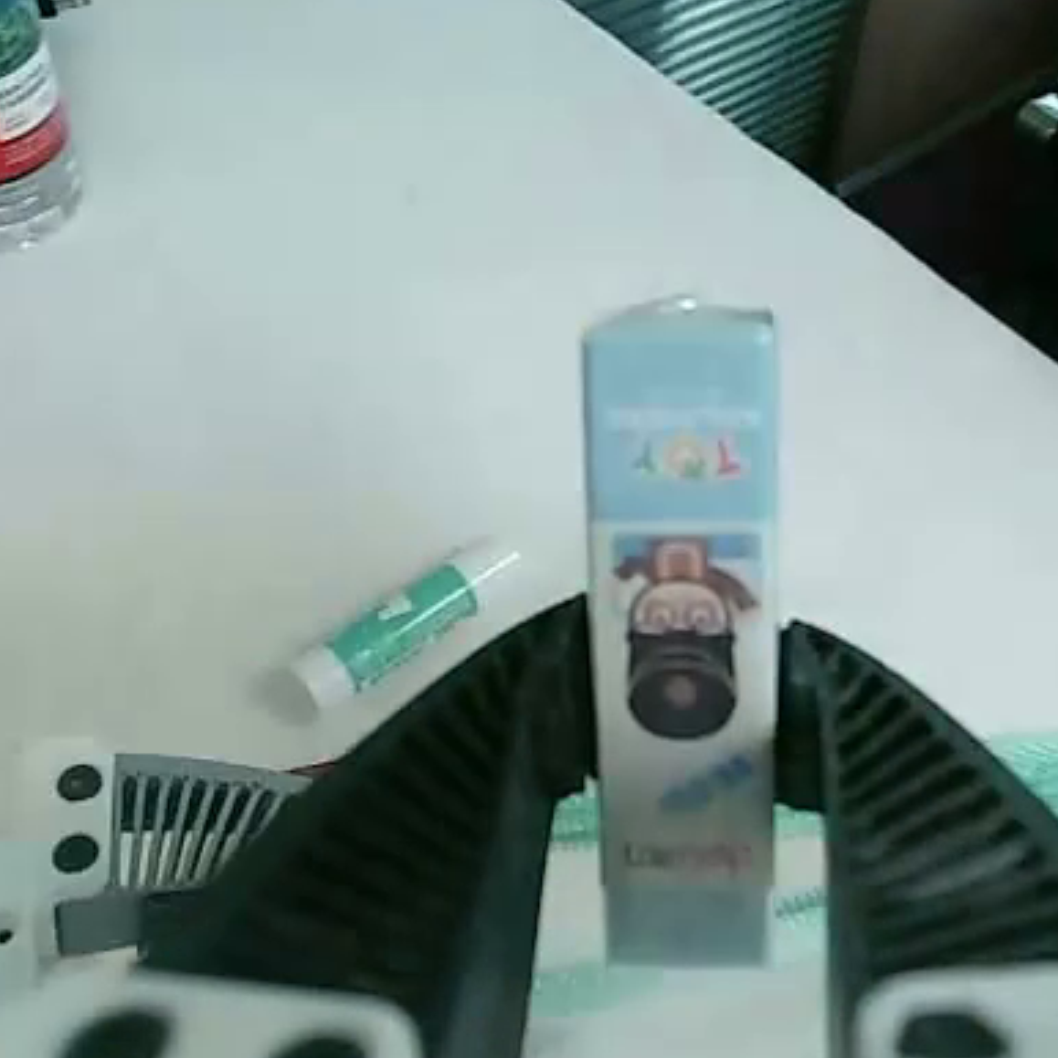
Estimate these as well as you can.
### To pick up the blue box, how wide is it across? Give it in cm. A rough figure will do.
2 cm.

### How long is the blue box from one end to the other? Give it in cm. A rough figure will do.
7 cm.

